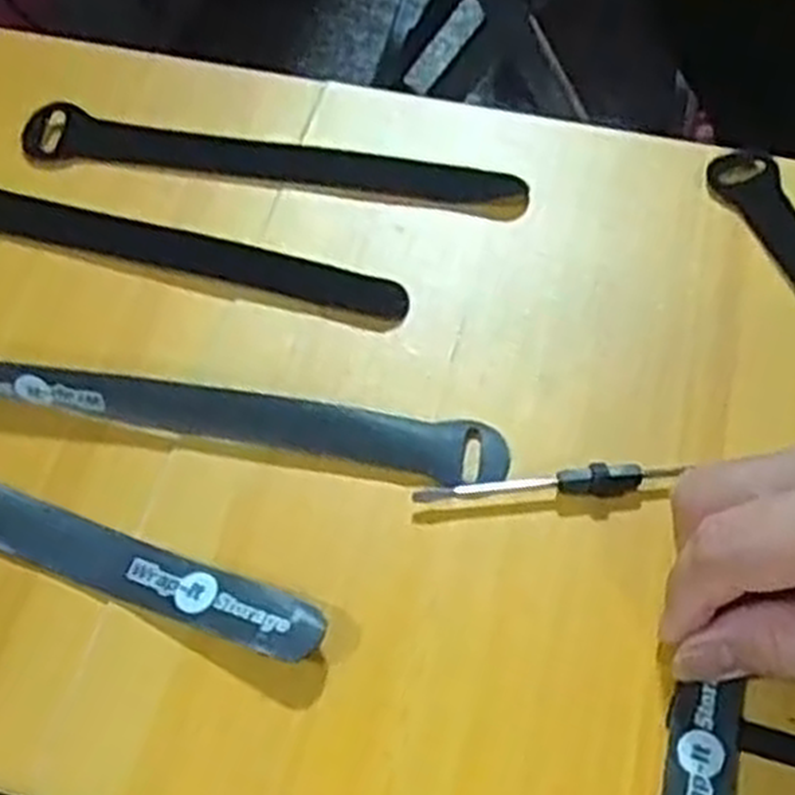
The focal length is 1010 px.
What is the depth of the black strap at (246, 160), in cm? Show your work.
Opposite edges: (22, 128), (527, 189)
True size ≈ 19.7 cm
Size in the image = √((527 - 22)² + (189 - 128)²) = 509 px
Distance = focal length · true size / size in the image = 1010 · 19.7 / 509 = 39.1 cm
